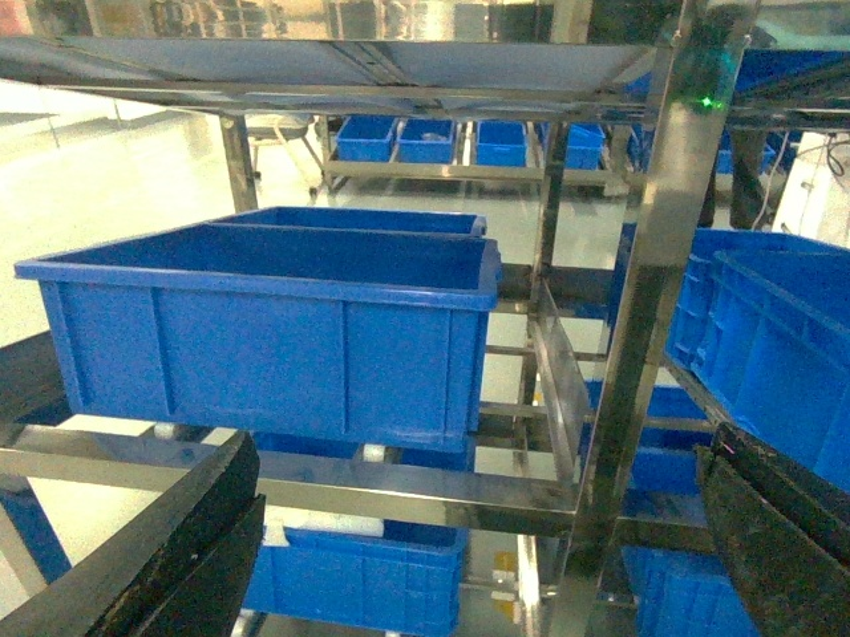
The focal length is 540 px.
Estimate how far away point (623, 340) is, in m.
0.376
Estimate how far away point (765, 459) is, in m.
0.085
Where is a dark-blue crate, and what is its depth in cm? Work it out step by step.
Position in the image: (266, 332)
Edges: (43, 296), (485, 337)
Size in the image = √((485 - 43)² + (337 - 296)²) = 444 px
Physical size ≈ 43.7 cm
Depth = focal length × physical size / size in the image = 540 × 43.7 / 444 = 53.1 cm
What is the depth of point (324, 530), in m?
0.747
